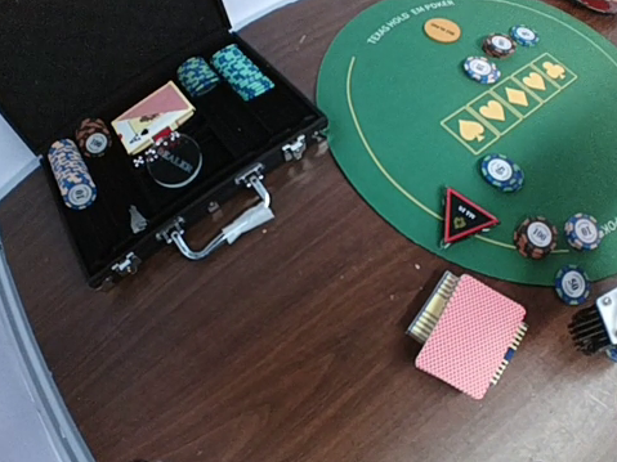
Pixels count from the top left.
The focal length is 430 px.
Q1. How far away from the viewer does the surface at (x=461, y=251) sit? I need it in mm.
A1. approximately 397 mm

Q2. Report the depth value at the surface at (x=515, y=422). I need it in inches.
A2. approximately 12.8 in

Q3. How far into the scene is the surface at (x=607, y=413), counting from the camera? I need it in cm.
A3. approximately 31.4 cm

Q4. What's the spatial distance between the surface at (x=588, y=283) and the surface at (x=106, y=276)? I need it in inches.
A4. approximately 18.9 in

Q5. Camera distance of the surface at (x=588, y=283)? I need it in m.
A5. approximately 0.366 m

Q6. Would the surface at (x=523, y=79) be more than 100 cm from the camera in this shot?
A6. no

